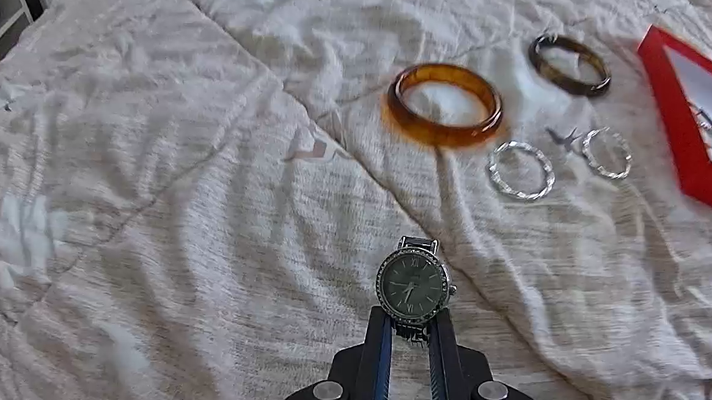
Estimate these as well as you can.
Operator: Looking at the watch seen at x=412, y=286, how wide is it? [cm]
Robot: 2.4 cm
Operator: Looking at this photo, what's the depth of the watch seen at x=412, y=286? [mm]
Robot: 111 mm
